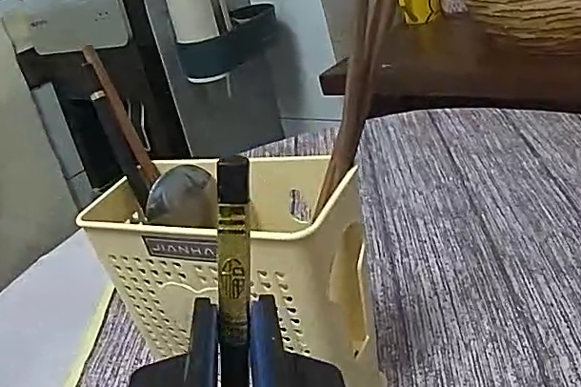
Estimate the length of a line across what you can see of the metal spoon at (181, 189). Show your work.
True size ≈ 3.2 cm
Opposite edges: (179, 227), (184, 163)
Size in pixels = √((184 − 179)² + (227 − 163)²) = 64 px
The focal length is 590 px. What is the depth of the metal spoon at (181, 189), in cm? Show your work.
Depth = focal length × true size / size in pixels = 590 × 3.2 / 64 = 29.5 cm
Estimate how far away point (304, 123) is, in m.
1.142
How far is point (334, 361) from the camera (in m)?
0.275
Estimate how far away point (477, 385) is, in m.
0.313
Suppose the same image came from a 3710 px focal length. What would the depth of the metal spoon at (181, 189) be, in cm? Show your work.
Depth = focal length × true size / size in pixels = 3710 × 3.2 / 64 = 185.5 cm
